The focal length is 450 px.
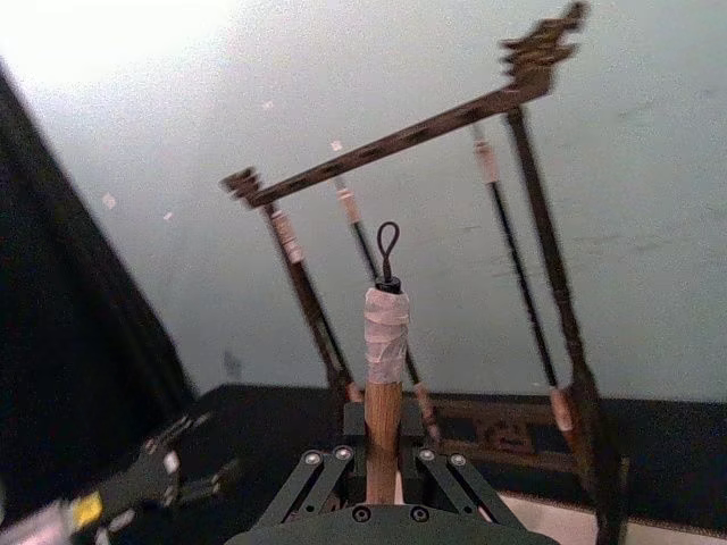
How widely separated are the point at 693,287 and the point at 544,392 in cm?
20.2

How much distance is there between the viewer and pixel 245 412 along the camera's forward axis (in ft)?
2.66

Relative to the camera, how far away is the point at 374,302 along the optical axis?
130 millimetres

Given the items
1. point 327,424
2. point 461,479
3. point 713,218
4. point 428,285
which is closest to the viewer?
point 461,479

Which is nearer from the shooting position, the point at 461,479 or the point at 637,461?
the point at 461,479

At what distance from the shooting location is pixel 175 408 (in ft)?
3.46

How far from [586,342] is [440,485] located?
42.1 centimetres

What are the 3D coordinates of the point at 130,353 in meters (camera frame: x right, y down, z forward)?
(-0.523, 0.183, 1.007)

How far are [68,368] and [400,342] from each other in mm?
1041

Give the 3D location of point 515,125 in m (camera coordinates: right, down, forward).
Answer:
(0.095, -0.091, 0.275)

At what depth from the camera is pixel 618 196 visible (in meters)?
0.40

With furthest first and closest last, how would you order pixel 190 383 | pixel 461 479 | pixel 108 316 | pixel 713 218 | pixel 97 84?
1. pixel 190 383
2. pixel 108 316
3. pixel 97 84
4. pixel 713 218
5. pixel 461 479

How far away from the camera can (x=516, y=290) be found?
50.0cm

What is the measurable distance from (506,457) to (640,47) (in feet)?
1.16

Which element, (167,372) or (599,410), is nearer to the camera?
(599,410)

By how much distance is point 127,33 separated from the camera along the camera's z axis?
67.8cm

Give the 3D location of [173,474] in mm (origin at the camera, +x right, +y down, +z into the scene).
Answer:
(-182, 196, 431)

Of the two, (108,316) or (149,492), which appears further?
(108,316)

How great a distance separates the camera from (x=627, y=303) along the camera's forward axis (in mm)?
438

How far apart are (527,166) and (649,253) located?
8.37 inches

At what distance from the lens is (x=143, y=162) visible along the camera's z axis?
80.0 cm

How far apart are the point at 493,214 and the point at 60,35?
2.670ft

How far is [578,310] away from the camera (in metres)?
0.47
